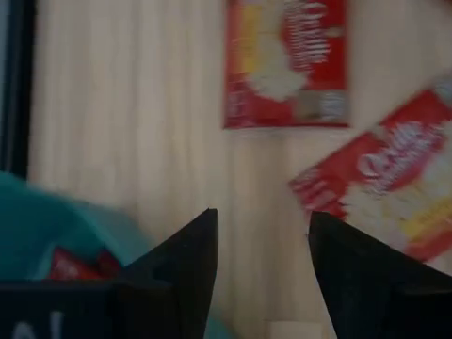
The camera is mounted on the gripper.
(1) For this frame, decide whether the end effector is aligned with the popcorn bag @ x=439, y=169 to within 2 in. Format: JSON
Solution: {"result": false}
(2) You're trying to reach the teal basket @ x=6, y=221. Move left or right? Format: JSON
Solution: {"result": "left"}
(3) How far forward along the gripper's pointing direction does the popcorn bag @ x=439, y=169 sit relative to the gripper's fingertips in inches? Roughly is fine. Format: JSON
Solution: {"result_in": 5}
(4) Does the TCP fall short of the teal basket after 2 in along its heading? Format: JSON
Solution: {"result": true}
